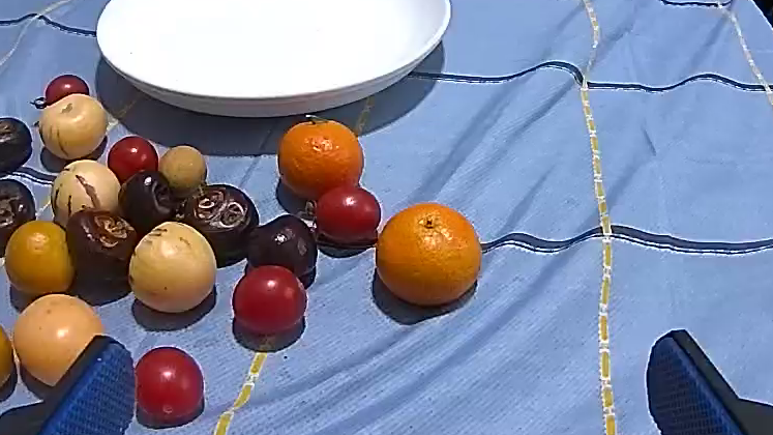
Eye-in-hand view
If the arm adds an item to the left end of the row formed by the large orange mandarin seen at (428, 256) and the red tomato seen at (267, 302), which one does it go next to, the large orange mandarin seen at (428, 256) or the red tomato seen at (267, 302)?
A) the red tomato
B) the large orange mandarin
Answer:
A
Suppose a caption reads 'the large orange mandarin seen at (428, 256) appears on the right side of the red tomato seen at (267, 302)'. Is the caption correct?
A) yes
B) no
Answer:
A
